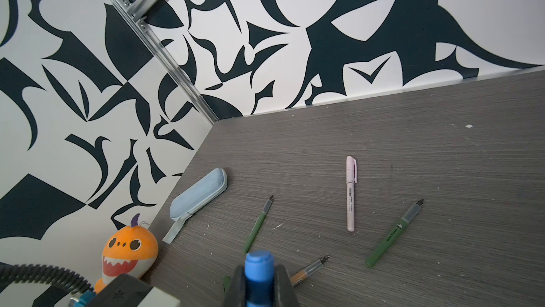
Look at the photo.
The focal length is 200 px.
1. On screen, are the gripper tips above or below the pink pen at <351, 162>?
below
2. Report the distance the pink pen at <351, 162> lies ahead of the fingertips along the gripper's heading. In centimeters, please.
about 28.2cm
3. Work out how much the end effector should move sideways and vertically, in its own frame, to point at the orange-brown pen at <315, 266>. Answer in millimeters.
right by 82mm, then down by 191mm
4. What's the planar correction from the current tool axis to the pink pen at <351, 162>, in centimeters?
right by 16.9cm, then down by 9.1cm
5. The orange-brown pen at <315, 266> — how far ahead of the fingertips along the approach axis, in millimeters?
about 150mm
